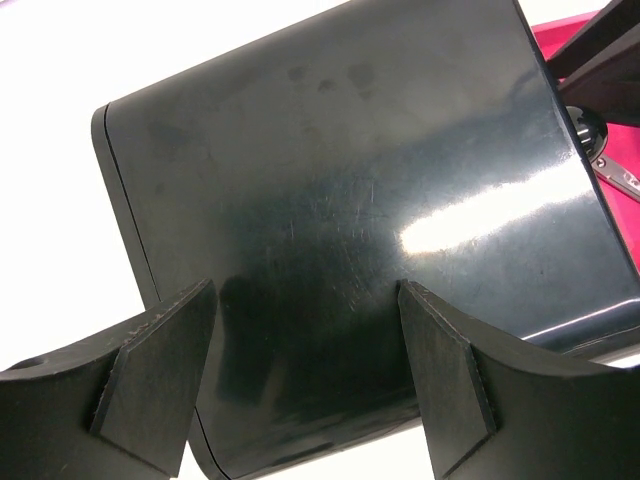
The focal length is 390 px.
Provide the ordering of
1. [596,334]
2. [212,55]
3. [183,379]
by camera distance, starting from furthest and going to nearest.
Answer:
[212,55] > [596,334] > [183,379]

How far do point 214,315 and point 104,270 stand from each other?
271 millimetres

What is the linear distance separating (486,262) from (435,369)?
0.060 m

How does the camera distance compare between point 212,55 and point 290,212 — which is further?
point 212,55

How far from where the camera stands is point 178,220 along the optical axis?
164mm

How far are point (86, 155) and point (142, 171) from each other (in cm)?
25.9

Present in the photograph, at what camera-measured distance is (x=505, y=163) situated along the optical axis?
0.152 meters

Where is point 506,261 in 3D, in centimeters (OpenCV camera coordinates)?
(7.0, 0.8, 14.9)

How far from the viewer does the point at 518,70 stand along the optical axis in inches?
6.03

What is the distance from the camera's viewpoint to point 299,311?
0.514 ft

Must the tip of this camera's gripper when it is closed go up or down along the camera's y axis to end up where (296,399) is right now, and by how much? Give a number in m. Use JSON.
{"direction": "down", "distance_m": 0.045}

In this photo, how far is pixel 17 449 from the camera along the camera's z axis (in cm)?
5.7

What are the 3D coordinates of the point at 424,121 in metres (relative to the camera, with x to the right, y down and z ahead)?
(0.040, -0.047, 0.156)

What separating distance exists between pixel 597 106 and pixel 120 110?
0.228m

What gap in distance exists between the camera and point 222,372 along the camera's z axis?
15.9 cm

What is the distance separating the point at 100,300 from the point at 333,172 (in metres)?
0.307

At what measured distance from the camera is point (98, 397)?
0.237 ft

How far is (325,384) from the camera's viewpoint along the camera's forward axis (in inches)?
6.07

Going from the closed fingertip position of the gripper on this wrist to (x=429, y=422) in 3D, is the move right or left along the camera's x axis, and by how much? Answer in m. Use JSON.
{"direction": "right", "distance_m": 0.038}

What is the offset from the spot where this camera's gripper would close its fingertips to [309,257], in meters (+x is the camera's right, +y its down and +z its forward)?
(0.001, -0.012, 0.008)

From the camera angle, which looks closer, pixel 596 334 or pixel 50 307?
pixel 596 334

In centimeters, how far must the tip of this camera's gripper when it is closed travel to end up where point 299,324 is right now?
1.7

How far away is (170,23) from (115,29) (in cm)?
5.7

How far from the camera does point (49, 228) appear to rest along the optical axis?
37.3cm

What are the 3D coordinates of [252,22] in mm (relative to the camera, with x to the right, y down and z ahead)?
(-66, -202, 360)

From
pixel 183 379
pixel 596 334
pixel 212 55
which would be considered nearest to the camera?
pixel 183 379
